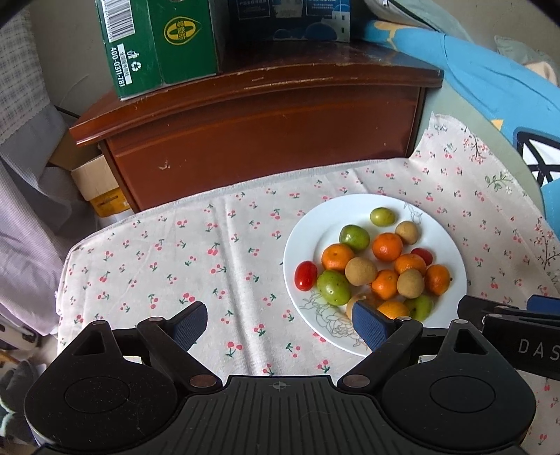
Relative to where the white plate at <317, 229> is, is the green carton at <158, 43> closer to the lens or farther from it? Closer.
How does the tomato at <306, 272> compare with the blue box at <255, 19> in distance from the camera? Answer closer or farther. Closer.
For a robot that picked up the blue box at <255, 19>, which way would it carry it to reach the green carton at <158, 43>, left or right in the frame? Left.
Does the green fruit at <333, 285> measure narrower than 0.01 metres? Write 1 for yes and 0 for no. 0
Considering the location of the green carton at <158, 43>, what displacement along the camera's left/right, up/down and forward/back would the green fruit at <333, 285> need to reach it? Report lengths in metres. Left 0.165 metres / up 0.229 metres / back 0.053 metres.
To get the tomato at <306, 272> onto the blue box at <255, 19>, is the required image direction down or up? Up.
